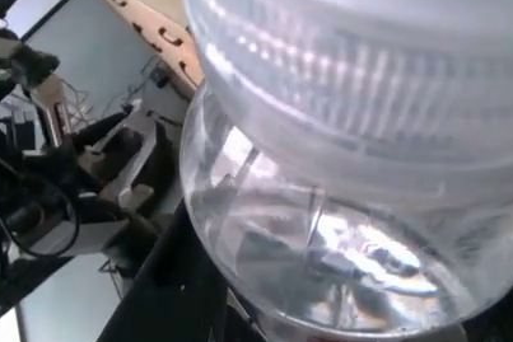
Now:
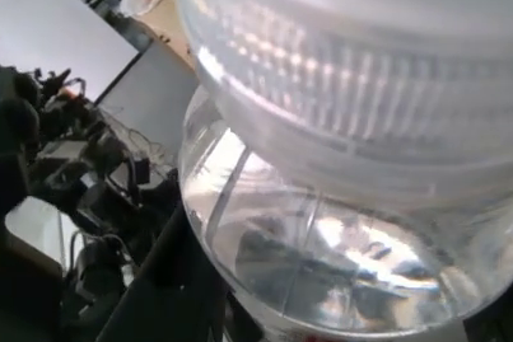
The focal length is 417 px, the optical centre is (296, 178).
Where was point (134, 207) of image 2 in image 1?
[17, 176]
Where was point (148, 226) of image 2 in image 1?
[32, 197]
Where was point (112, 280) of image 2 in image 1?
out of view
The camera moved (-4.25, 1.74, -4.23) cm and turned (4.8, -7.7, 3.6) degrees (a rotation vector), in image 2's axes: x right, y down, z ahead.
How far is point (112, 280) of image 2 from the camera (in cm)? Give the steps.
In image 1: out of view, so can't triangulate
Depth by eye ≈ 57.2 cm
